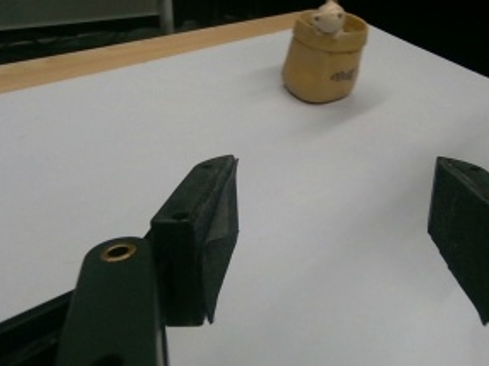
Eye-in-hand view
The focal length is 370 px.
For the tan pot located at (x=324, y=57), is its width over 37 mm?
yes
